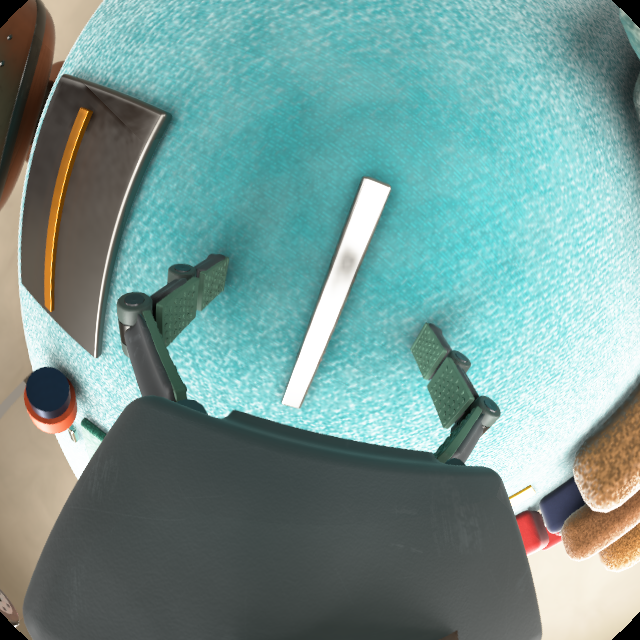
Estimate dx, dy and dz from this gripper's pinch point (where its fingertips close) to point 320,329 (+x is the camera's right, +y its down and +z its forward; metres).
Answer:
(-0.004, 0.016, 0.000)

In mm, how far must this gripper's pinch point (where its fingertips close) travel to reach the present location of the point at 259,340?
57

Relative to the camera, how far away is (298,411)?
221mm

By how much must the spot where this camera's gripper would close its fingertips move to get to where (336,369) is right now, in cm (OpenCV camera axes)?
(0.8, 4.7, 2.5)

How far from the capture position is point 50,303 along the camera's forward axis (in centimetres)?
16.3

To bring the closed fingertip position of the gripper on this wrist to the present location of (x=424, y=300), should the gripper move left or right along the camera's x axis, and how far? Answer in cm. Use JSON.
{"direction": "right", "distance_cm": 6.5}

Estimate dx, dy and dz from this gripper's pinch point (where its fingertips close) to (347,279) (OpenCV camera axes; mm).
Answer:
(12, -14, -18)

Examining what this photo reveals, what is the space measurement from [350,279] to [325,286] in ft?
0.051

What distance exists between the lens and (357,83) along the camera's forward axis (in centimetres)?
10.3

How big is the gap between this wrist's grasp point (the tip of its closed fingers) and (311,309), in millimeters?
11

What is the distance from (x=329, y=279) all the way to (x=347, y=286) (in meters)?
0.012

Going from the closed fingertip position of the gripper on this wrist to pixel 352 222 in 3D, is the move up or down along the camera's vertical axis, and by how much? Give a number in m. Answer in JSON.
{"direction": "up", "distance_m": 0.044}

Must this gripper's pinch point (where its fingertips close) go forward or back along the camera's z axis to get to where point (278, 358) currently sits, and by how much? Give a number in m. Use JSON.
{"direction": "forward", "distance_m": 0.023}

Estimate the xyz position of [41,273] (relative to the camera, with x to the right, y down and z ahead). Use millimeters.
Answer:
(-284, -47, 154)

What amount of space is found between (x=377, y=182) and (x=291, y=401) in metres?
0.169

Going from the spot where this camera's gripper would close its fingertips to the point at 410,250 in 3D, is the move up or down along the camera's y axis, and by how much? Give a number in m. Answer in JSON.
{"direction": "up", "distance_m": 0.033}

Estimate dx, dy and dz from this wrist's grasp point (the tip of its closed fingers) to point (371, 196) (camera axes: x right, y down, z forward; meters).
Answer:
(0.023, -0.057, -0.041)

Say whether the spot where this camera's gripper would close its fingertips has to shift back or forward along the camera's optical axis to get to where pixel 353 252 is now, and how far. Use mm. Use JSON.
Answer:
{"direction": "back", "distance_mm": 26}

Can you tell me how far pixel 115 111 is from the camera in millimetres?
95

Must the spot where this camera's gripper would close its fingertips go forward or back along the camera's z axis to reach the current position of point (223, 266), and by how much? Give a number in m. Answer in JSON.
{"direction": "back", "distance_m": 0.018}
